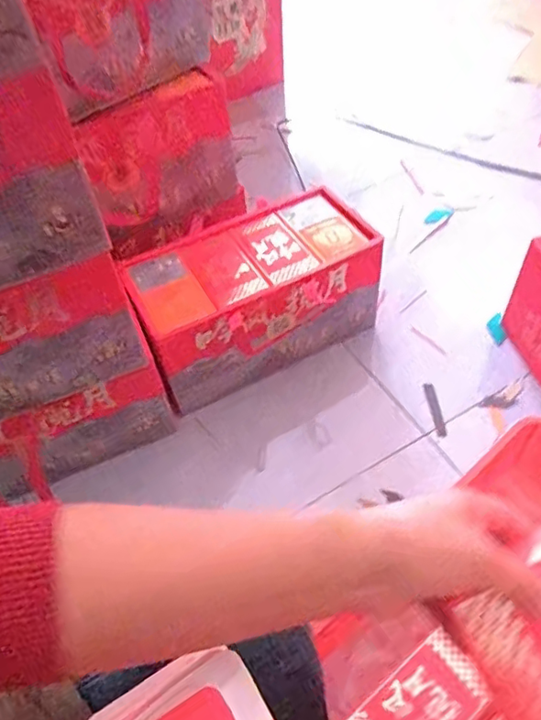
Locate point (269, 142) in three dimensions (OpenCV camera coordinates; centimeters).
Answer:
(-0.4, -63.5, 166.3)

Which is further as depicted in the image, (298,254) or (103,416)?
(298,254)

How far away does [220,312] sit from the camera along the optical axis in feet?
2.900

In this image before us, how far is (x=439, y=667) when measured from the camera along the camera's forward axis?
0.655m

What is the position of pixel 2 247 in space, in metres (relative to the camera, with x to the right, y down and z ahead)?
(-0.275, -0.115, 0.585)

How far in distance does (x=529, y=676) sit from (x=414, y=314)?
87.3cm

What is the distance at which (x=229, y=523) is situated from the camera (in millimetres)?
282

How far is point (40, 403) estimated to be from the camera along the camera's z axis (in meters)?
0.780

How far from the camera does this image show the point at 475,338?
1073mm

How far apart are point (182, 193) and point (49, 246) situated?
1.723 feet

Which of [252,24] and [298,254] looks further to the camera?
[252,24]

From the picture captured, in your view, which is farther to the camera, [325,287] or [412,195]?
[412,195]

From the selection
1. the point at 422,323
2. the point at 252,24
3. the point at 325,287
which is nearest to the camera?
the point at 325,287

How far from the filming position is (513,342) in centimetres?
103.3

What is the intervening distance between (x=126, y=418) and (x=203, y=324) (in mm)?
185

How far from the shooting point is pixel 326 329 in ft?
3.454

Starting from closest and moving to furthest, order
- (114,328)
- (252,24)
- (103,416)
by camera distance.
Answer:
(114,328), (103,416), (252,24)

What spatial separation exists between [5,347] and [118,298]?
5.83 inches

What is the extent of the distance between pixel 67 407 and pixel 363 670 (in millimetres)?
530

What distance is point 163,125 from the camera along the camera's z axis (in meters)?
1.040

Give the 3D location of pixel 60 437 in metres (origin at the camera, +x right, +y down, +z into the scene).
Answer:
(-0.310, 0.114, 0.840)

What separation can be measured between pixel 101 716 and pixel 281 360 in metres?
0.787

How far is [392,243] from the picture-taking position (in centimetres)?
124.8
